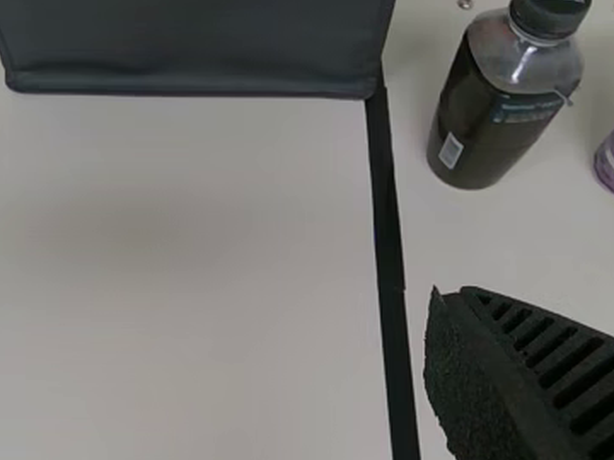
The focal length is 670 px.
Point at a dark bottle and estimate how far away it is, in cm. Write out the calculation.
Position in the image: (509, 79)
Edges: (455, 57), (568, 101)
Span in the image = sqrt((568 - 455)^2 + (101 - 57)^2) = 121 px
Actual span: about 7.4 cm
Distance from the camera = focal length * actual span / span in the image = 670 * 7.4 / 121 = 41.0 cm
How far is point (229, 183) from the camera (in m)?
0.511
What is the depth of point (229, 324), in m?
0.463
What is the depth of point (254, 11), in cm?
47.2
